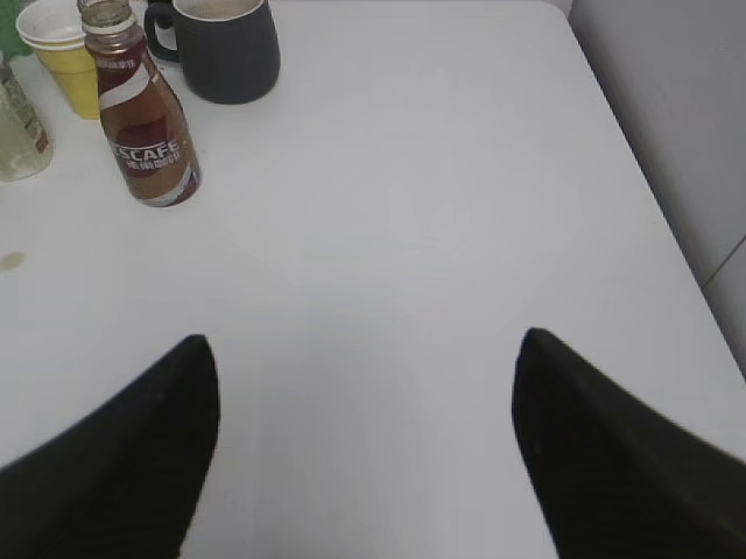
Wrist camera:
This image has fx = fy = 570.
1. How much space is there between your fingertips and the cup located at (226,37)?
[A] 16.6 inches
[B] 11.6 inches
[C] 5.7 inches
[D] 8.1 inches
A
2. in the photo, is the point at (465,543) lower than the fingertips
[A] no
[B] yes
B
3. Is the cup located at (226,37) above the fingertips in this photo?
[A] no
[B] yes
B
